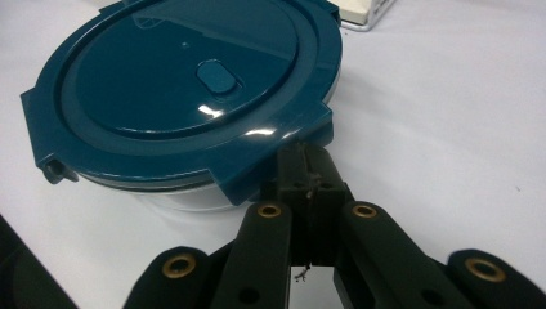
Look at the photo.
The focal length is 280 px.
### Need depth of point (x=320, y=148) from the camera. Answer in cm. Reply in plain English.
The camera is 9.0 cm from point (x=320, y=148).

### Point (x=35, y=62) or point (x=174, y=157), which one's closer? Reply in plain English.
point (x=174, y=157)

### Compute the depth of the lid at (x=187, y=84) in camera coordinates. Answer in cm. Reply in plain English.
10.5 cm, roughly.

